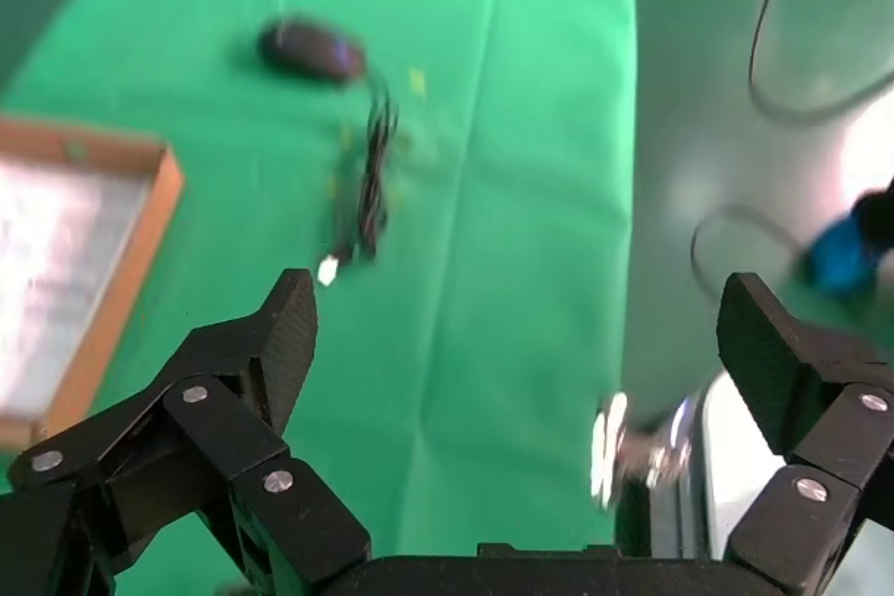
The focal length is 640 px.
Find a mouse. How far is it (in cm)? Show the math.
Location: (306, 49)
Opposite edges: (259, 34), (365, 64)
Size in the image = √((365 − 259)² + (64 − 34)²) = 110 px
Real size ≈ 10.1 cm
Depth = focal length × real size / size in the image = 640 × 10.1 / 110 = 58.8 cm
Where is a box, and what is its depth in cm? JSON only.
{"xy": [3, 198], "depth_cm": 50.4}
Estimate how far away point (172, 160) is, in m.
0.505
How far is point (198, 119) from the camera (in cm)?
56.7
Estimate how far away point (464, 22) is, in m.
0.665
